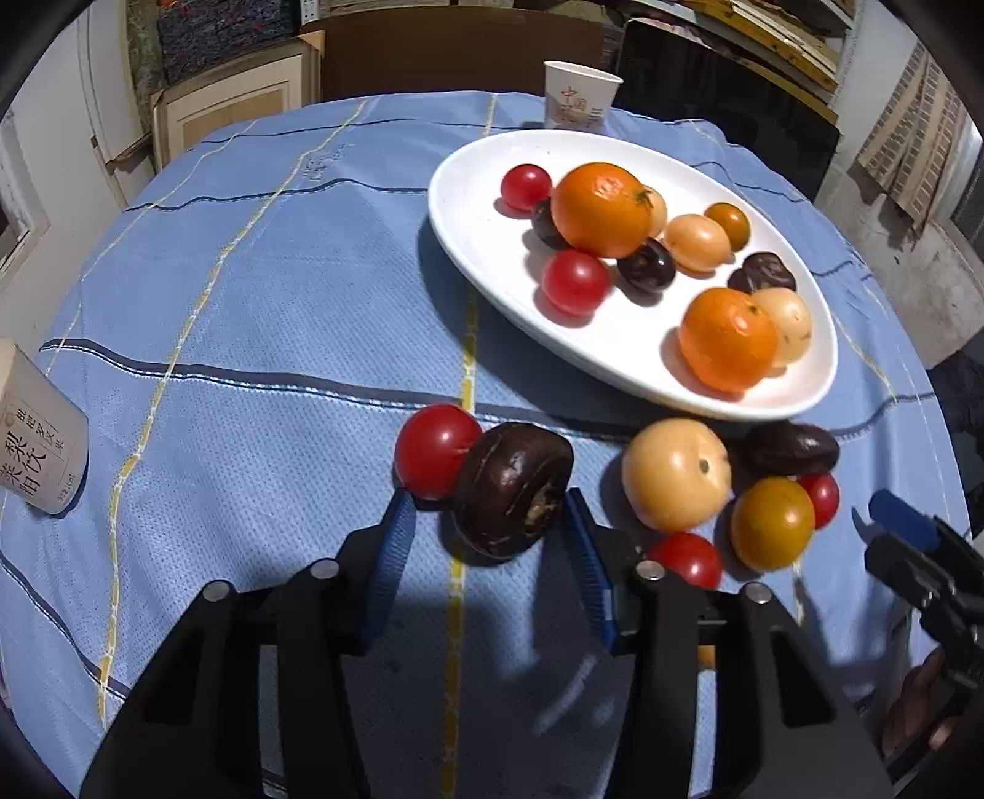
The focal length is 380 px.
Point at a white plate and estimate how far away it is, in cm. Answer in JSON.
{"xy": [626, 345], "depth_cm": 16.1}
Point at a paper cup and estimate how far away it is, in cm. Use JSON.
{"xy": [579, 93], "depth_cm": 23.9}
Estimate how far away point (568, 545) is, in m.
0.105
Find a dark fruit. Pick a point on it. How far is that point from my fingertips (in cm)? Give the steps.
Where the fingertips would meet: at (485, 503), depth: about 13.1 cm
Dark fruit: at (514, 476), depth: about 9.5 cm
Forward = object depth - fingertip depth = 9.5 - 13.1 = -3.6 cm
Right of the fingertips: about 0.7 cm
Down from the fingertips: about -1.7 cm
Straight-line distance = sqrt(forward^2 + right^2 + down^2) = sqrt((-3.6)^2 + 0.7^2 + (-1.7)^2) = 4.0 cm
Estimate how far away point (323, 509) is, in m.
0.123
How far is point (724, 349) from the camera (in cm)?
12.7
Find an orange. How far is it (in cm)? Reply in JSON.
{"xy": [729, 339], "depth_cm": 12.5}
